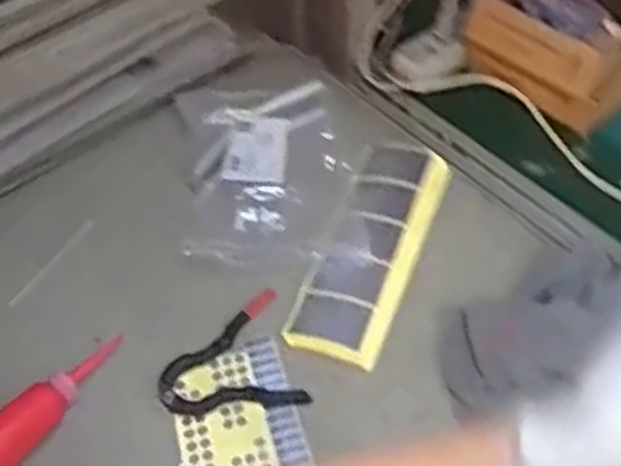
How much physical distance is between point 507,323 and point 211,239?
0.304m

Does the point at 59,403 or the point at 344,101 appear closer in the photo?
the point at 59,403

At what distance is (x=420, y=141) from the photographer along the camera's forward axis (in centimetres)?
101.8

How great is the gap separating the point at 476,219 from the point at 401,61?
230 millimetres

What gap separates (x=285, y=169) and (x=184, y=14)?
0.206m

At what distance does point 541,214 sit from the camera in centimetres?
98.0

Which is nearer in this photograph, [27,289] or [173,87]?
[27,289]

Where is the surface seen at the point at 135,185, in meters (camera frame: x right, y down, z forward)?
(-0.191, -0.052, 0.978)

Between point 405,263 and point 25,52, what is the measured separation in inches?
16.91

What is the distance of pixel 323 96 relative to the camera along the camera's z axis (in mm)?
1030

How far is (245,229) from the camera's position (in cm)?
92.1

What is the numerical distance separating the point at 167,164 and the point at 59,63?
0.157 meters

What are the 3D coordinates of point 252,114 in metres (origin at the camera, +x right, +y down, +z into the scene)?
(-0.065, -0.132, 0.999)

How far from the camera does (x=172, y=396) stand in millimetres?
821

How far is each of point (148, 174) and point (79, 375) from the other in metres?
0.250

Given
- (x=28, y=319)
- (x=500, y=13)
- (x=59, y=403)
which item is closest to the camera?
(x=59, y=403)

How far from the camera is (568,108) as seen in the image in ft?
3.407

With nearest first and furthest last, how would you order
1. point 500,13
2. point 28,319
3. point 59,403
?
point 59,403
point 28,319
point 500,13

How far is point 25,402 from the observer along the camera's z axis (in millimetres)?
788

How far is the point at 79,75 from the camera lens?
36.77 inches

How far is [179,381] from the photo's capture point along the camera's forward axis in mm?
831

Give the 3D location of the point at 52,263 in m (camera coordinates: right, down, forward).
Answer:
(-0.268, 0.031, 0.926)

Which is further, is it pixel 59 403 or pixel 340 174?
pixel 340 174
